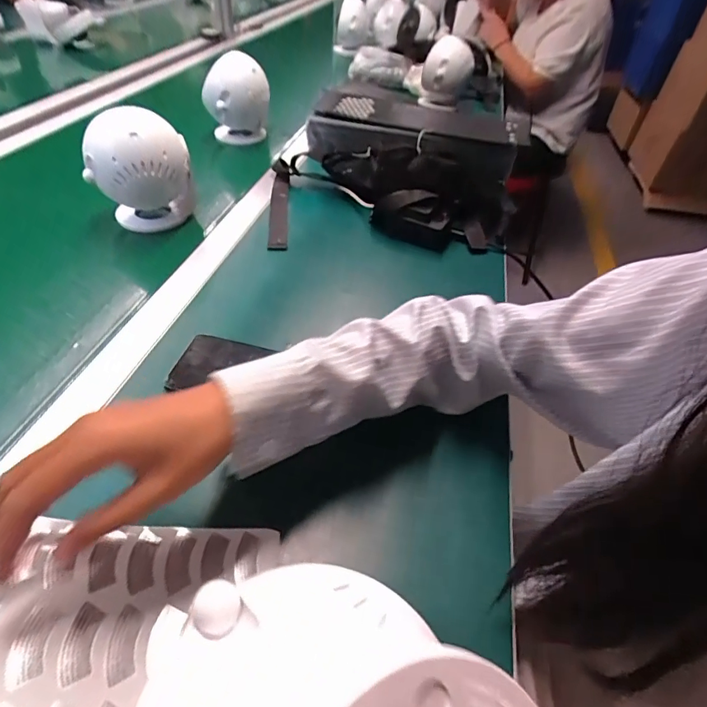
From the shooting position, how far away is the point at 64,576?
24.7 centimetres

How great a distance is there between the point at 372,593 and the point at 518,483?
0.56 metres

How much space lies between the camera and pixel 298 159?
684 mm

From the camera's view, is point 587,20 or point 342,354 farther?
point 587,20

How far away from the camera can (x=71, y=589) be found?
9.65 inches

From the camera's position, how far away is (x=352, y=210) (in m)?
0.65

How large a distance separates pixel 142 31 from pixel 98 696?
2303 mm

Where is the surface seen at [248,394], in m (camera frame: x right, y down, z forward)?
(-0.061, 0.024, 0.255)

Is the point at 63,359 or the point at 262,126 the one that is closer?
the point at 63,359

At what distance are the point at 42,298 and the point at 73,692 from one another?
15.41 inches

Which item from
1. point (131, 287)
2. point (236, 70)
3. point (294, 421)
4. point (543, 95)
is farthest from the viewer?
point (543, 95)

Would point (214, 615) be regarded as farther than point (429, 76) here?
No

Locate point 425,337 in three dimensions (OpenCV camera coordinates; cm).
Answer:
(5.6, -1.2, 34.1)

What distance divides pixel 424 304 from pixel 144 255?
0.42 meters

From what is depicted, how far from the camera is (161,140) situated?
1.711 ft

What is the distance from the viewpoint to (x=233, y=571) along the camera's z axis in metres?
0.29

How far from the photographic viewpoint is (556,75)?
126.9 centimetres

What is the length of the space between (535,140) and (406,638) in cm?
151.3

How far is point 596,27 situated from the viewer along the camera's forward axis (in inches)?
50.40

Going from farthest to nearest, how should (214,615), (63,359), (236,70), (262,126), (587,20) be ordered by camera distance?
(587,20)
(262,126)
(236,70)
(63,359)
(214,615)

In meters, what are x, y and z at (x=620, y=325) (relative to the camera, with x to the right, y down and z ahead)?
(0.155, -0.016, 0.255)

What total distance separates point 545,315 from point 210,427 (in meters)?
0.22

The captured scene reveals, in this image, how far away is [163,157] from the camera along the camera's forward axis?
1.732 ft
